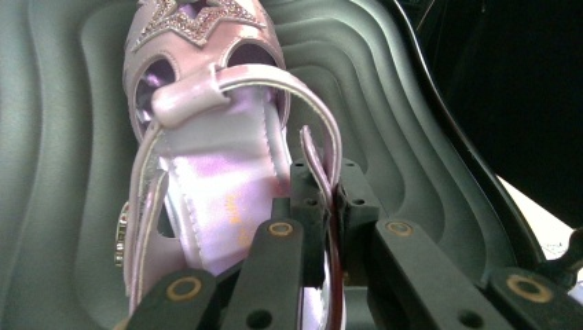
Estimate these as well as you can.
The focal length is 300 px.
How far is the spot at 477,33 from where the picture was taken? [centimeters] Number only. 137.8
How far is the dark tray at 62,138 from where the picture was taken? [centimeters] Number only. 13.4
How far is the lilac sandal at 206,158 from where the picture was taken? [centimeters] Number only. 12.5
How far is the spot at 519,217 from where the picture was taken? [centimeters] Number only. 17.5
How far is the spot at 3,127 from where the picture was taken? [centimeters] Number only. 12.6
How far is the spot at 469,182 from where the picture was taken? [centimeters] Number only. 18.9
